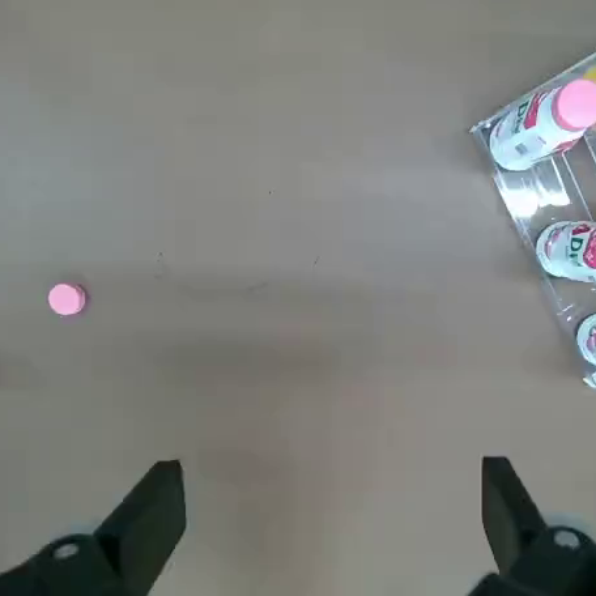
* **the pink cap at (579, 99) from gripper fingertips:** 36.6 cm
